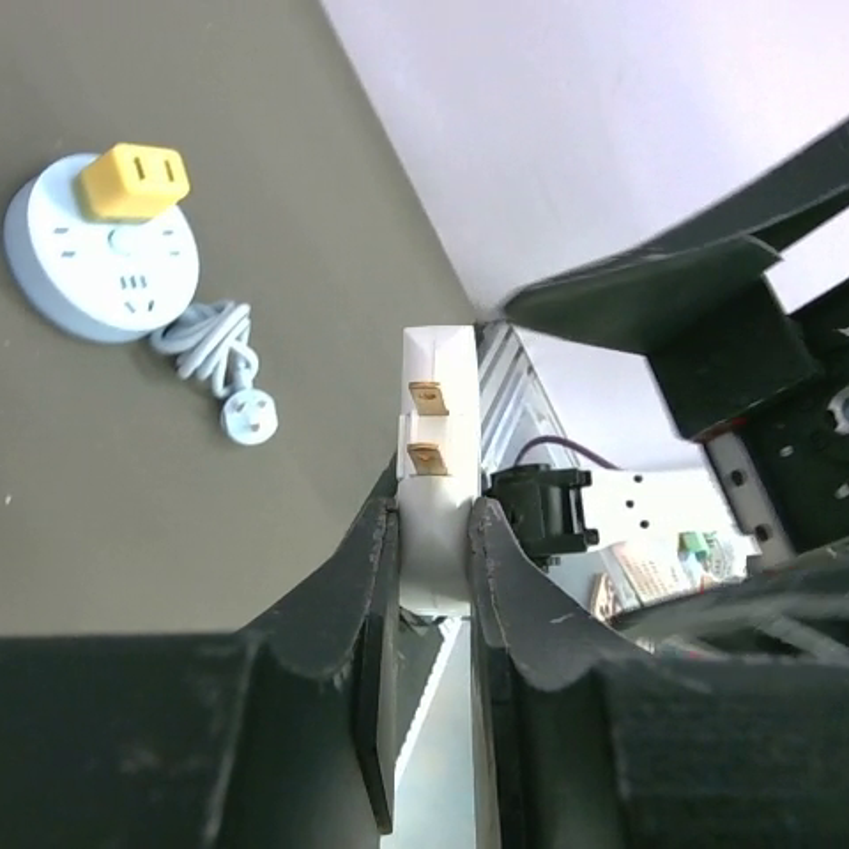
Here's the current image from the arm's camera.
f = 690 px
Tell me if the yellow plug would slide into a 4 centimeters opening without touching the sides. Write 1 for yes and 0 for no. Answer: 0
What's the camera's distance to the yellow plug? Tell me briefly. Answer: Around 34.8 centimeters.
